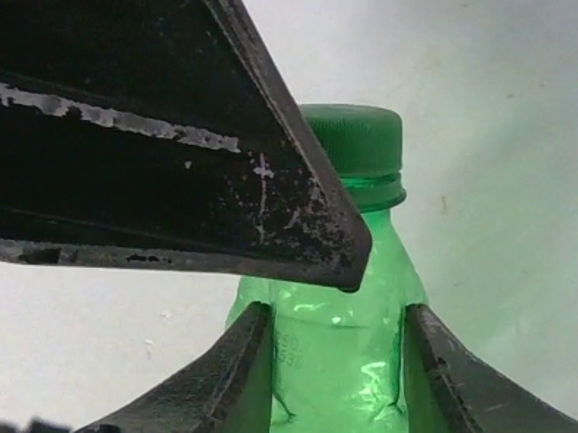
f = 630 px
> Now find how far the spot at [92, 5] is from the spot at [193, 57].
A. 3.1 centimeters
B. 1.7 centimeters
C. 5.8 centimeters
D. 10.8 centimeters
B
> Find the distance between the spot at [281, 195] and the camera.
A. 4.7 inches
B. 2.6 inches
A
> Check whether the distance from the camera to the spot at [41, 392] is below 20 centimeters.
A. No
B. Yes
A
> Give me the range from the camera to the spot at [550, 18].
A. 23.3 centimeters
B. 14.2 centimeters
A
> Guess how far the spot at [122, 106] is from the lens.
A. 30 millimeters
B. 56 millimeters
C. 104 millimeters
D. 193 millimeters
C
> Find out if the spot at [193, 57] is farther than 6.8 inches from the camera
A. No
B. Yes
A
